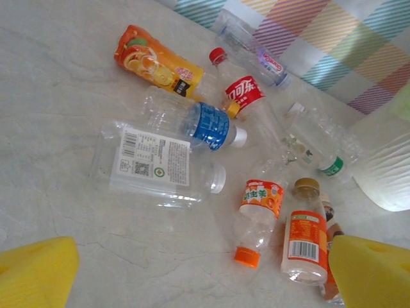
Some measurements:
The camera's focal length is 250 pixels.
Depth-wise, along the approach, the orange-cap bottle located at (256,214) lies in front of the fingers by 19.3 cm.
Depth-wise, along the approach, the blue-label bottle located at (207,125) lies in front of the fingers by 25.4 cm.
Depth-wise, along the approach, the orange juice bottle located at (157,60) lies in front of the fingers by 31.0 cm.
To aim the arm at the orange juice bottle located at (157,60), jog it 6.2 cm left and 3.6 cm up.
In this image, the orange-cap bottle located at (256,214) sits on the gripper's right.
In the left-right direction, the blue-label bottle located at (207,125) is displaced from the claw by 0.9 cm right.
